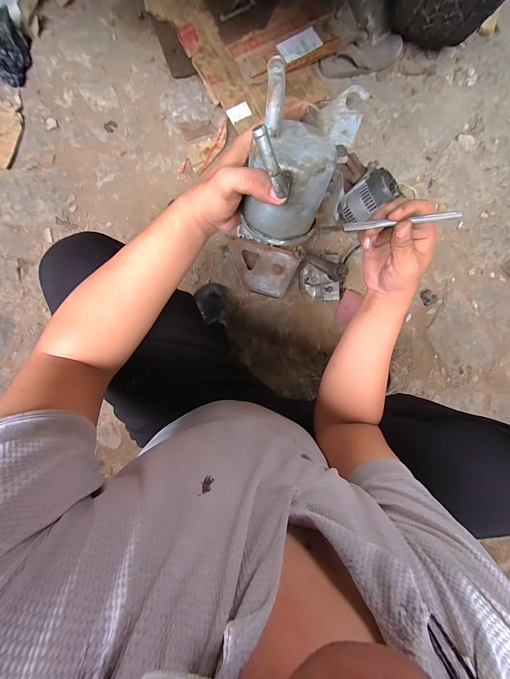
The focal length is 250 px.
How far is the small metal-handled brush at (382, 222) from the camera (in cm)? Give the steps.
Edges: (318, 231), (463, 215)
Actual size across the line of sight ≈ 16.8 cm
Size in the image = sqrt((463 - 318)^2 + (231 - 215)^2) = 146 px
Distance = focal length * actual size / size in the image = 250 * 16.8 / 146 = 28.8 cm
